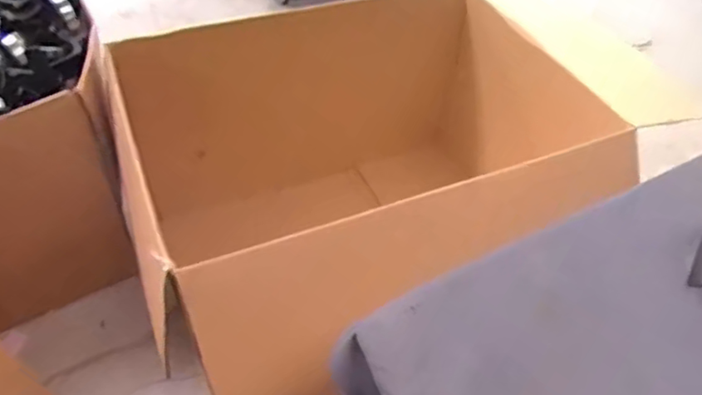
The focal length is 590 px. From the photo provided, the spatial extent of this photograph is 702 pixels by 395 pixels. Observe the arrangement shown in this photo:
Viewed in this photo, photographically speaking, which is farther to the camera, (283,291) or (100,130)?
(100,130)

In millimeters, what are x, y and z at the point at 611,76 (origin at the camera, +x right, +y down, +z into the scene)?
(631, -292, 1386)

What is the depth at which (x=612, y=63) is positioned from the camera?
4.528 ft

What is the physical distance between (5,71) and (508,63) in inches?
30.68

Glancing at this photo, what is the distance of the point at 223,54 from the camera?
94.2cm

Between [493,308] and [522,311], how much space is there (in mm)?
25

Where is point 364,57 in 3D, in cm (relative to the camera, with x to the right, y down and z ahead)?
(3.0, -26.2, 112.7)

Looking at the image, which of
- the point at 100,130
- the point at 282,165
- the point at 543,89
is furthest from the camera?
the point at 282,165

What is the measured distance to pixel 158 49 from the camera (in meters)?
0.877

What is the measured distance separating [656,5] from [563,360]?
186.8 centimetres

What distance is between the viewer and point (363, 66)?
1.136 metres

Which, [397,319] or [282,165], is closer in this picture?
[397,319]

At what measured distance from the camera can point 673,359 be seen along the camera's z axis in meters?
0.428

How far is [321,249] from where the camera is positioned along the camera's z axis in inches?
26.30

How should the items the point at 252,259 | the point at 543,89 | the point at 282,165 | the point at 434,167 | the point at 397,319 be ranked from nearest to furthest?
the point at 397,319
the point at 252,259
the point at 543,89
the point at 282,165
the point at 434,167

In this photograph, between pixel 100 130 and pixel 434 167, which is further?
pixel 434 167

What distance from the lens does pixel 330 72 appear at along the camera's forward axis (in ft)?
3.633

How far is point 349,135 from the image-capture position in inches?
48.03

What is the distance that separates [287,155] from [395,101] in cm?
24.5

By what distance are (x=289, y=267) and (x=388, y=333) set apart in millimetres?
238

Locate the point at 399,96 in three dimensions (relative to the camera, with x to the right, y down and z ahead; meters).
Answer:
(0.103, -0.205, 1.216)

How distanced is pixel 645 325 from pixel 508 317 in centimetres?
11.2

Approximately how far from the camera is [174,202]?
3.560ft
